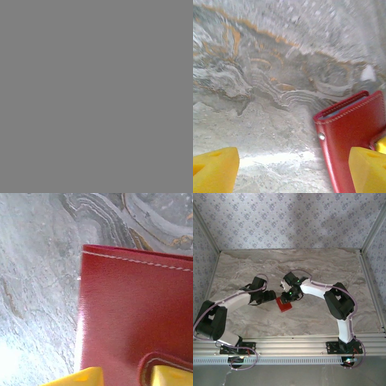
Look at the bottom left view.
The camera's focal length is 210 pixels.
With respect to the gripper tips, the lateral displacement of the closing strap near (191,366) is 0.9in to the right.
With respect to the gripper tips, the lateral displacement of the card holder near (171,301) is 0.6in to the right.
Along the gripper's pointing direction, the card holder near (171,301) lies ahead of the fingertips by 0.2in.
